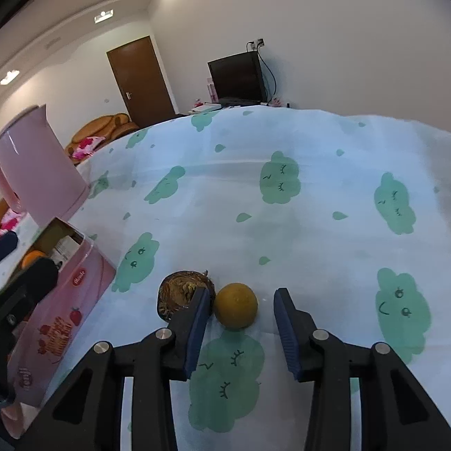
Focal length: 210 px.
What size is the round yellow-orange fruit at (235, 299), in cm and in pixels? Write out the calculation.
Physical size ≈ 2.9 cm
Endpoints: (235, 282), (235, 330)
Size in pixels = 330 - 282 = 48 px
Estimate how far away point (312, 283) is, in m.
0.135
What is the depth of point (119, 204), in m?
0.264
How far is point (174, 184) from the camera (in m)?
0.252
